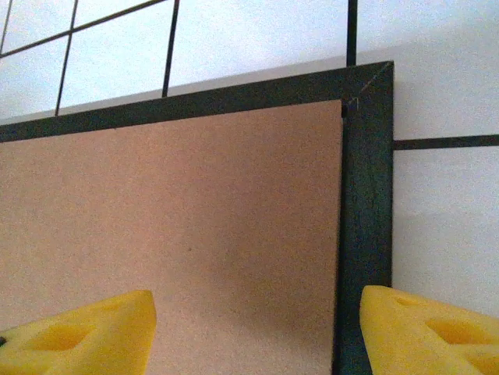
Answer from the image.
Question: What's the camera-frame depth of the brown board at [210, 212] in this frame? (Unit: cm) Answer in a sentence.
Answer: The estimated depth of the brown board from the camera is 14.0 centimeters.

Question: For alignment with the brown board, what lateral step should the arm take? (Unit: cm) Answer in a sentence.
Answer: Measured sideways from the fingers, the position of the brown board is 2.0 centimeters to the left.

